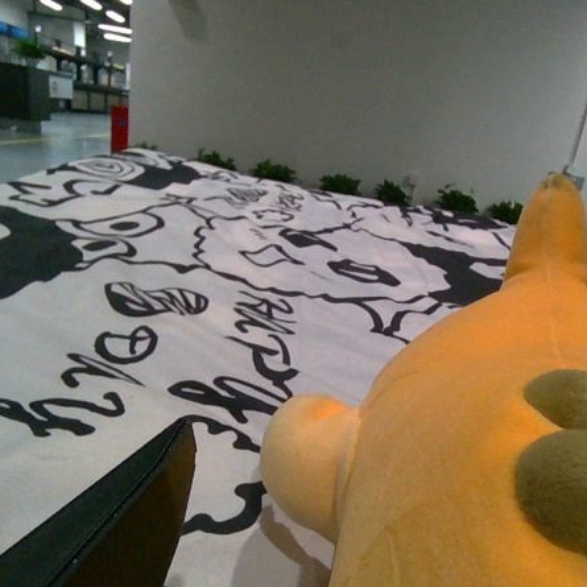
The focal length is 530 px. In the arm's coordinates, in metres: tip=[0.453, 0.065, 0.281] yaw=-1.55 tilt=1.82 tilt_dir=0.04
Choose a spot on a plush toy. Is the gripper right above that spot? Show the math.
Plush toy: at (484, 500)
Where the gripper would land: (400, 466)
Gap right in the image ≈ 0.011 m
Gap up in the image ≈ -0.020 m
Image right, in the arm's axes = (cos(yaw), sin(yaw)) = (cos(-1.55), sin(-1.55)) = (0.021, -1.000)
Image up, in the arm's axes = (-sin(yaw), cos(yaw)) = (1.000, 0.021)
Move = gap right × image right + gap up × image up = 0.011 × (0.021, -1.000) + (-0.020) × (1.000, 0.021) = (-0.020, -0.011) m
New position = tip + move = (0.453, 0.065) + (-0.020, -0.011) = (0.433, 0.054) m
Length of the move = √((-0.020)² + (-0.011)²) = 0.023 m
Lined up (within 0.02 m)? 0.023 ≥ 0.02, so no
